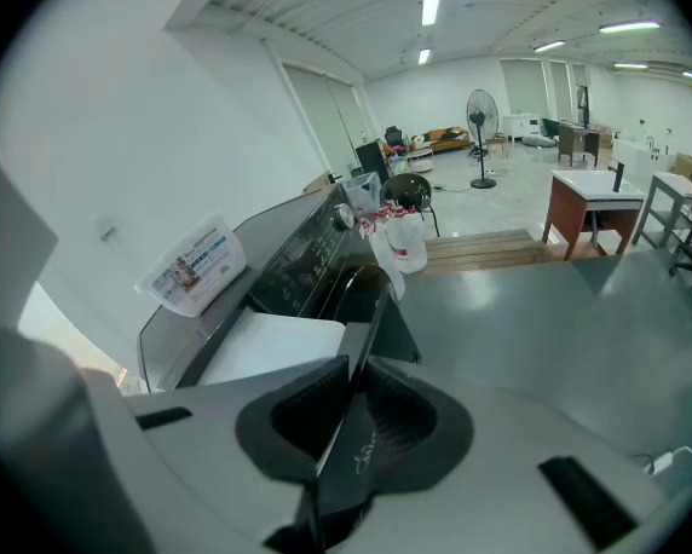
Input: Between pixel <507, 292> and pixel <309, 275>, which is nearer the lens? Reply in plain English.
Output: The nearer one is pixel <309, 275>.
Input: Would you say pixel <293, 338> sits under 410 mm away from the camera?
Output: Yes
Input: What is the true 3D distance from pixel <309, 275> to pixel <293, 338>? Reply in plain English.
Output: Roughly 145 mm.
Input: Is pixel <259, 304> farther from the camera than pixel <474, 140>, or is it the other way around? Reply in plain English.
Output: The farther one is pixel <474, 140>.
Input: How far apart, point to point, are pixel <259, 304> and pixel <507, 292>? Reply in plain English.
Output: It's about 1121 mm.
